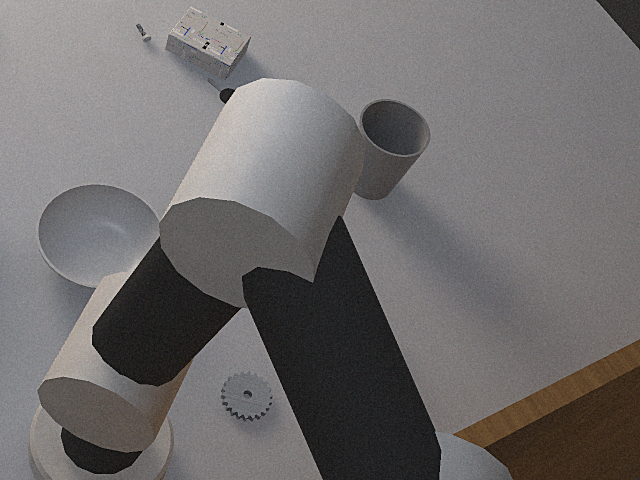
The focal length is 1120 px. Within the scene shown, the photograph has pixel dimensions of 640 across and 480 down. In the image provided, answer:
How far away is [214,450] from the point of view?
45.45 inches

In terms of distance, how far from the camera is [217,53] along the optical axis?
1.44m

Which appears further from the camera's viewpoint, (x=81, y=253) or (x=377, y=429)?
(x=81, y=253)

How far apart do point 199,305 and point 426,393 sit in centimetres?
52.3

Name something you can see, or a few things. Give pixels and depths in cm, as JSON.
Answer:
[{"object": "box", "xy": [207, 43], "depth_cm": 144.3}, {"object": "bowl", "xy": [95, 232], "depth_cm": 126.2}]

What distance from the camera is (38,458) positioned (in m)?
1.06

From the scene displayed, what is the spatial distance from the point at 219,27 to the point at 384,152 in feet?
1.02

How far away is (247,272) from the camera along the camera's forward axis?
2.373ft

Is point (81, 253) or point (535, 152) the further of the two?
point (535, 152)

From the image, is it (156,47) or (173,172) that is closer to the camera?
(173,172)

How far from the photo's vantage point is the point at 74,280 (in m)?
1.18

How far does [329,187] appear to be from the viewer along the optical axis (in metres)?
0.72

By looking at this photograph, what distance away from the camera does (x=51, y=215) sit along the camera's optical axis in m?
1.24

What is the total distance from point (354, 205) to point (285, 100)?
66.6cm

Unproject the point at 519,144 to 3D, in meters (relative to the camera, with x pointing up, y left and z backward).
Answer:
(0.131, -0.274, -1.537)

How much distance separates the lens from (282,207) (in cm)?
68.3

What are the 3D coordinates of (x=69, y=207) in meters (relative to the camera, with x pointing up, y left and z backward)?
(0.036, 0.281, -1.254)

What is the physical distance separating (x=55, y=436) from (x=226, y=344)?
22.7 centimetres
